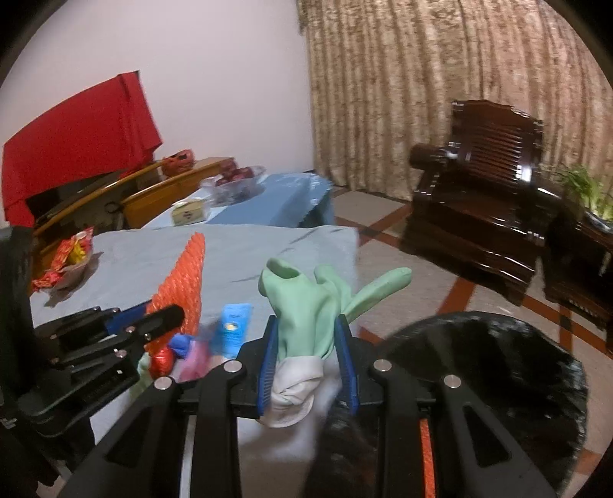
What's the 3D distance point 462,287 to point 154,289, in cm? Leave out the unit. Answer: 126
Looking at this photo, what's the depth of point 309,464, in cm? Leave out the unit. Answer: 16
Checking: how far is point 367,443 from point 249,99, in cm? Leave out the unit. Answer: 235
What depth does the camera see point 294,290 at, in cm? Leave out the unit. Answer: 13
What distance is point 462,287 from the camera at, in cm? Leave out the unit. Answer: 101
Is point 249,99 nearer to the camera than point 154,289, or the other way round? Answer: point 154,289
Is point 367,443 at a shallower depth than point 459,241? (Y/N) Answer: Y
